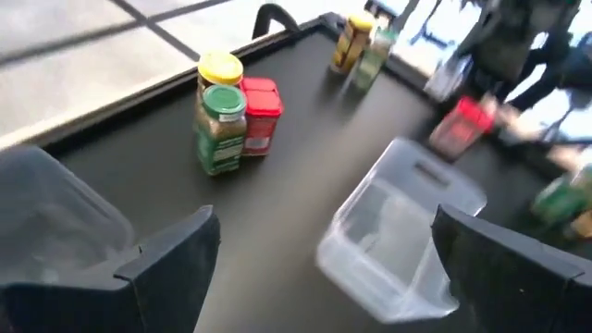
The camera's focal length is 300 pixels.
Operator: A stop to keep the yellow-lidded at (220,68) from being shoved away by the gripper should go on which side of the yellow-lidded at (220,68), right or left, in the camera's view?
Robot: Left.
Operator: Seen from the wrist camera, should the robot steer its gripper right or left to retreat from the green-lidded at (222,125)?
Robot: Right.
